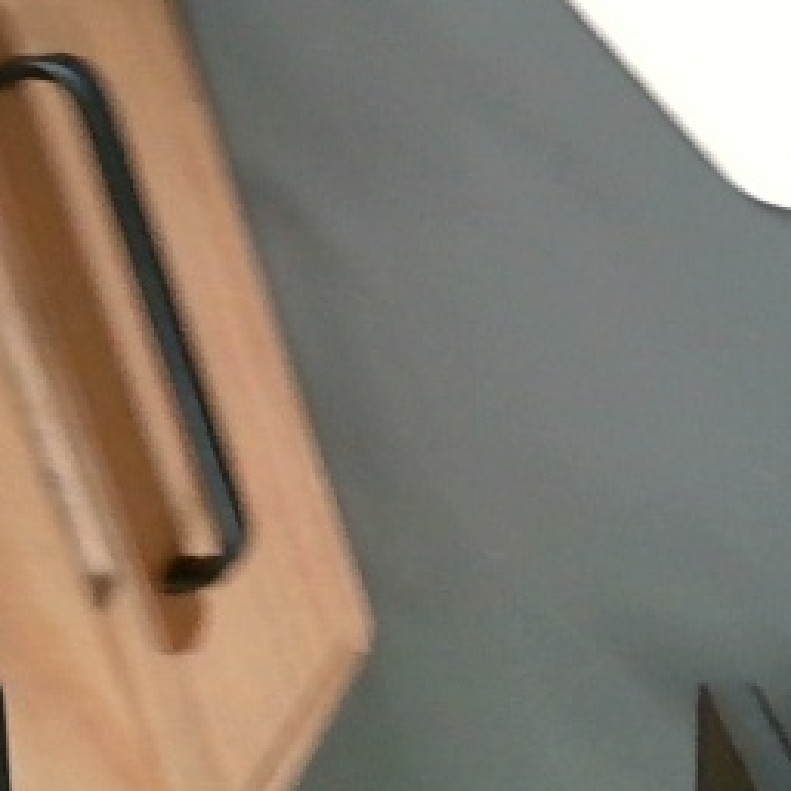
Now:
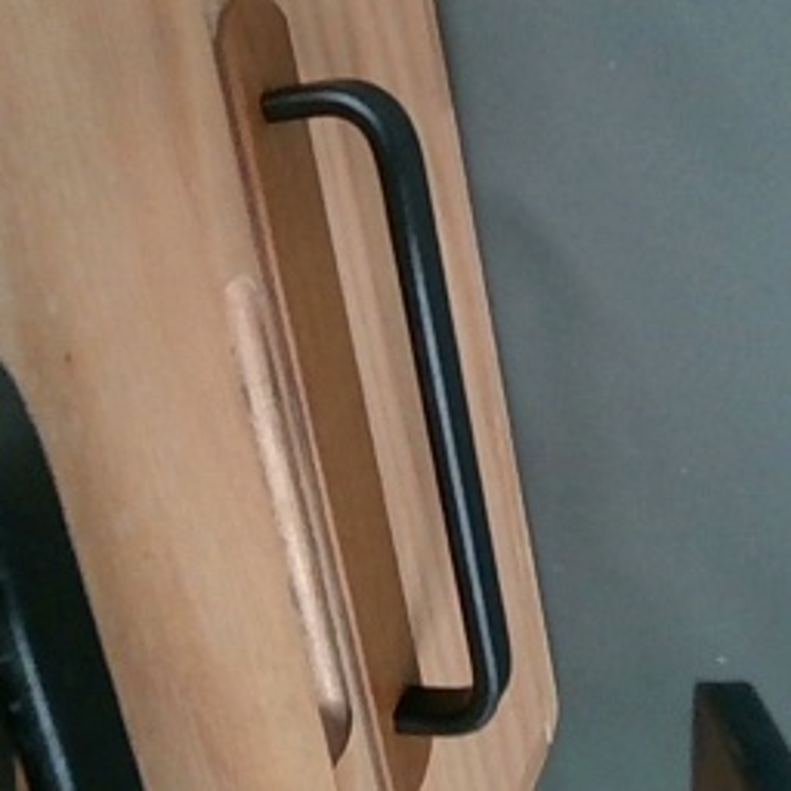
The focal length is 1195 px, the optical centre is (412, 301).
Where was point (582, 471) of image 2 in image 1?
[357, 402]
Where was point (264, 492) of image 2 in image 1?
[4, 376]
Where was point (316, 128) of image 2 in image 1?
[33, 95]
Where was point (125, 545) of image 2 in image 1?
out of view
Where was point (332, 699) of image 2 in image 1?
[100, 566]
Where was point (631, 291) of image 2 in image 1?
[370, 238]
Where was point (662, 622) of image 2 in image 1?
[444, 529]
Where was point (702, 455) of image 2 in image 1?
[450, 372]
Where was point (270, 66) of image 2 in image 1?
out of view
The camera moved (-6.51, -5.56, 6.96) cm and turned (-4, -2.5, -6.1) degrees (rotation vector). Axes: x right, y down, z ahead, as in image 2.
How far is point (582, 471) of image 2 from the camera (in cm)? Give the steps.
Same point in image 1: (357, 402)
Lens distortion: small
Corrected for the turn = (357, 402) rotated by (4, 2.5, 6.1) degrees = (403, 315)
Parallax in x = 403 - 582 = -179 px
Pixels from centre = 403 - 412 = -9 px
Depth = (focal length * move right - pixels from centre * move ahead) / parallax = (1195 * (-6.51) - (-9) * 6.96) / (-179) = (-7779.45 - (-62.64)) / (-179) = -7716.81 / (-179) = 43.1 cm
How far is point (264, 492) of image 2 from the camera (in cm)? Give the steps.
Same point in image 1: (4, 376)
Lens distortion: small
Corrected for the turn = (4, 376) rotated by (4, 2.5, 6.1) degrees = (60, 252)
Parallax in y = 252 - 492 = -240 px
Pixels from centre = 252 - 301 = -49 px
Depth = (focal length * move down - pixels from centre * move ahead) / parallax = (1195 * (-5.56) - (-49) * 6.96) / (-240) = (-6644.2 - (-341.04)) / (-240) = -6303.16 / (-240) = 26.3 cm
